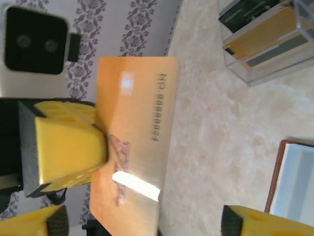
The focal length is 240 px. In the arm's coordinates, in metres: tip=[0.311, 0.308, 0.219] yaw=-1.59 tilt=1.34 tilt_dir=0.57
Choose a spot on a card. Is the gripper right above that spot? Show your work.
Card: at (135, 132)
Where the gripper would land: (146, 217)
Offset right in the picture: about 0.009 m (measured in the arm's xy plane; from this camera angle, the point appears left of the landing spot)
Offset up in the picture: about 0.031 m
Picture right, in the arm's axes = (cos(yaw), sin(yaw)) = (cos(-1.59), sin(-1.59)) = (-0.019, -1.000)
Picture up, in the arm's axes = (-sin(yaw), cos(yaw)) = (1.000, -0.019)
Move = offset right * picture right + offset up * picture up = 0.009 * (-0.019, -1.000) + 0.031 * (1.000, -0.019) = (0.031, -0.010) m
Target = tip + move = (0.311, 0.308) + (0.031, -0.010) = (0.342, 0.298) m
Length of the move = sqrt(0.031^2 + (-0.010)^2) = 0.033 m
Lined up (within 0.02 m)? 0.033 >= 0.02, so no
